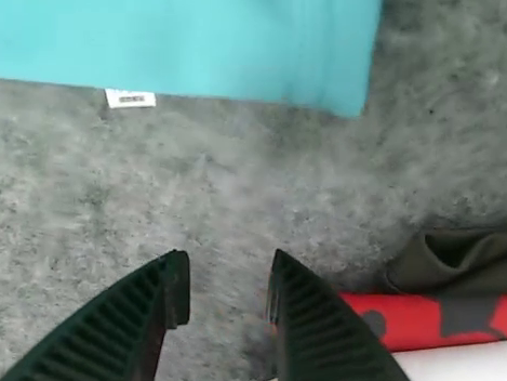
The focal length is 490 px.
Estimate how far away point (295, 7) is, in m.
0.104
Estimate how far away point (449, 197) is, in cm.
16.0
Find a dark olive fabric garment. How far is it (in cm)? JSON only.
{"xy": [484, 261], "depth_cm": 15.7}
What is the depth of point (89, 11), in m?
0.111
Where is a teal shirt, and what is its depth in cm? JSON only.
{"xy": [258, 13], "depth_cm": 10.4}
